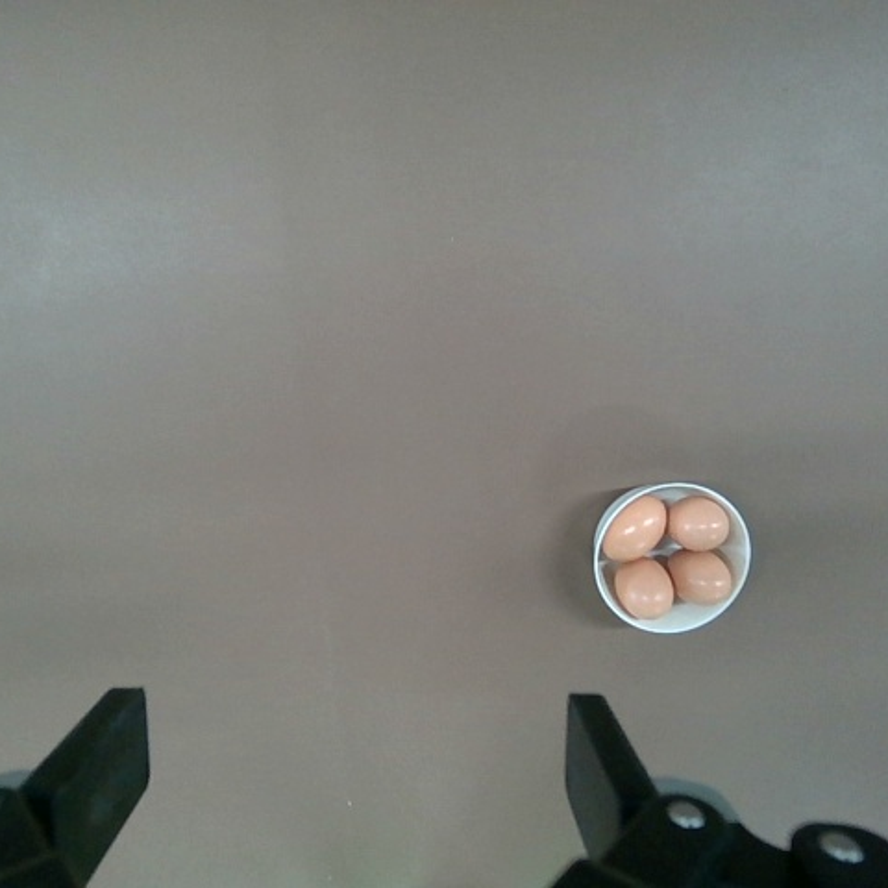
Give the depth of the bowl relative to the camera. I need it in inches.
About 21.5 inches from the camera.
How much jaw opening does the bowl require, in inches?
That'd be about 4.5 inches.
Does the top egg at (698, 522) fit in 1 inch of space side to side? (yes/no)
no
